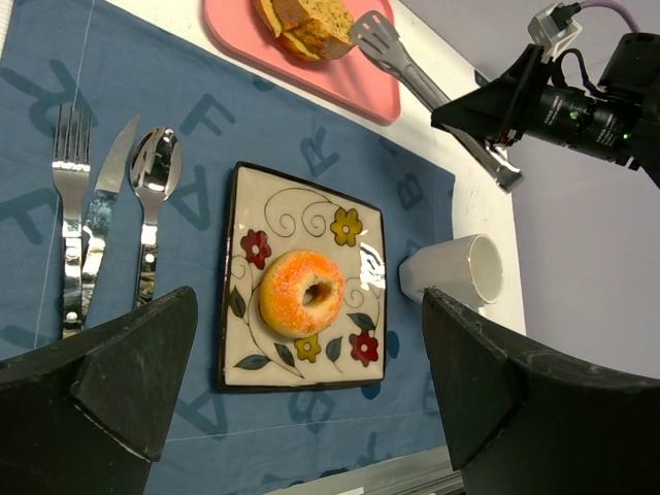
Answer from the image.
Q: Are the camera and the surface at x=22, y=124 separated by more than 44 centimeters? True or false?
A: False
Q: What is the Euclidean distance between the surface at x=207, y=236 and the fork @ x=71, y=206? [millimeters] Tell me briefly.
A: Between the surface at x=207, y=236 and the fork @ x=71, y=206, the distance is 111 millimeters.
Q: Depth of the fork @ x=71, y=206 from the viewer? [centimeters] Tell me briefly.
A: The fork @ x=71, y=206 appears at a camera distance of 29.8 centimeters.
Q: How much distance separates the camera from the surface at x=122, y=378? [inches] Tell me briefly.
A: The z-distance from the camera to the surface at x=122, y=378 is 3.6 inches.
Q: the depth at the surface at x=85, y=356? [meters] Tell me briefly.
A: The surface at x=85, y=356 lies at roughly 0.081 meters from the camera.
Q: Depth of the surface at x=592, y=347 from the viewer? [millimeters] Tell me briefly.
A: The surface at x=592, y=347 lies at roughly 745 millimeters from the camera.
